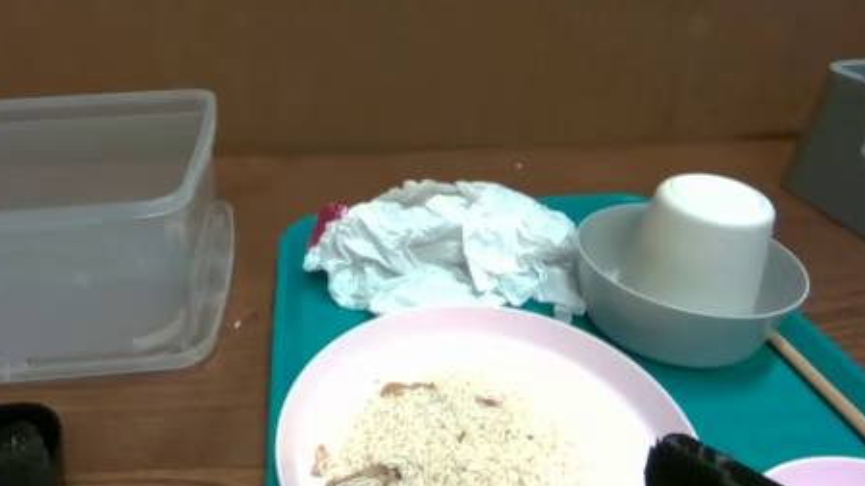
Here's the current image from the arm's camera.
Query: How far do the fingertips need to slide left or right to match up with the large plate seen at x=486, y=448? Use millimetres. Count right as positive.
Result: 63
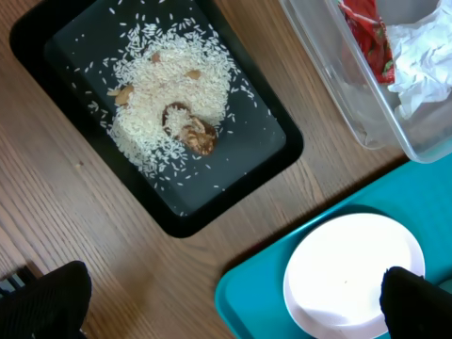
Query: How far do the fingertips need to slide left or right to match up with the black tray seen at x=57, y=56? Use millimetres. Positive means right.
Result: -193
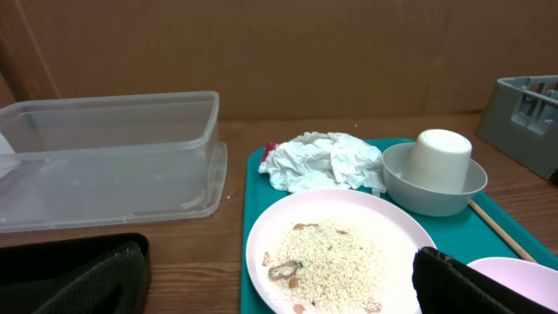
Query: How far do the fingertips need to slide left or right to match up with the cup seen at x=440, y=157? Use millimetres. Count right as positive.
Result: 179
